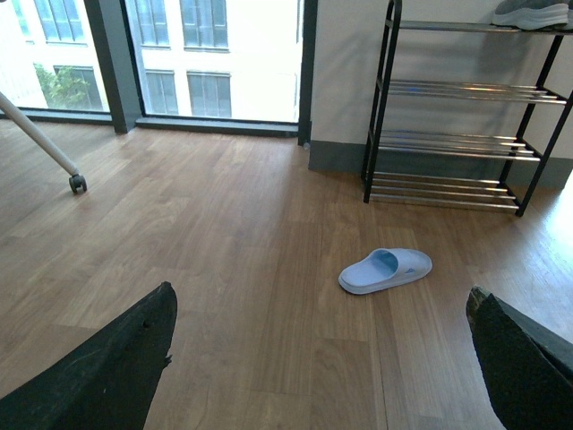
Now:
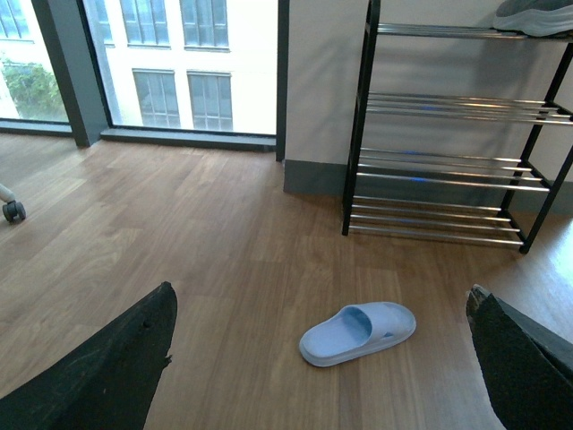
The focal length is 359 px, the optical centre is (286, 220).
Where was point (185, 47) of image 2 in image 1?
[185, 47]
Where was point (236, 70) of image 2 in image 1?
[236, 70]
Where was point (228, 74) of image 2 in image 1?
[228, 75]
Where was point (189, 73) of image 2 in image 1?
[189, 73]
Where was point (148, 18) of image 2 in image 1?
[147, 19]
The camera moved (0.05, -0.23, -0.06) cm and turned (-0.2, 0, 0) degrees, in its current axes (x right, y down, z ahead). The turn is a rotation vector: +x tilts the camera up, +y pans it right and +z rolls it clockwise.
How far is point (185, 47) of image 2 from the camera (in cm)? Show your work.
In image 1: (185, 47)
Lens distortion: small
Without the rotation = (185, 47) rotated by (0.2, 0, 0) degrees = (185, 45)
Parallax in y = 45 − 47 = -2 px, too small to triangulate
Estimated depth ≈ 156.9 cm
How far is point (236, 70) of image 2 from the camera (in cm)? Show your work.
In image 1: (236, 70)
Lens distortion: small
Without the rotation = (236, 70) rotated by (0.2, 0, 0) degrees = (236, 69)
Parallax in y = 69 − 70 = -1 px, too small to triangulate
Estimated depth ≈ 158.1 cm
